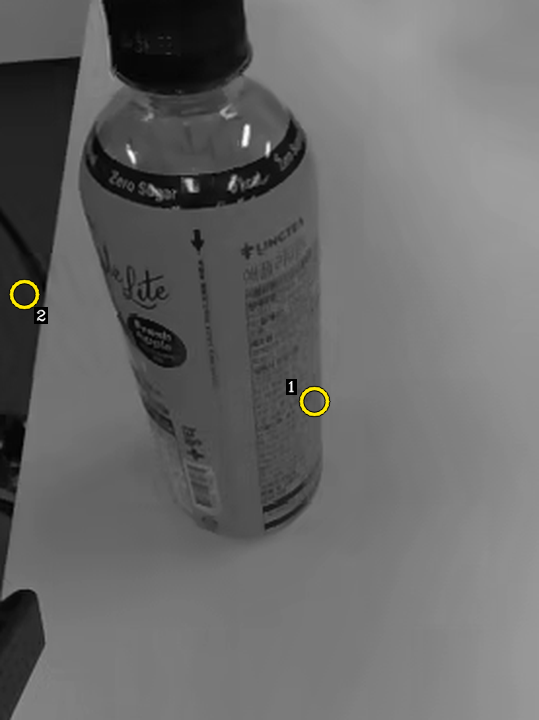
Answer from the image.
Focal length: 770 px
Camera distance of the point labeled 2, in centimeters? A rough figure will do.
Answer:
Approx. 151 cm
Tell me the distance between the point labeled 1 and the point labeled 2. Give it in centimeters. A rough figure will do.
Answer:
Approx. 134 cm
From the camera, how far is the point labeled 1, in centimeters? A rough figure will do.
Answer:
Approx. 27 cm
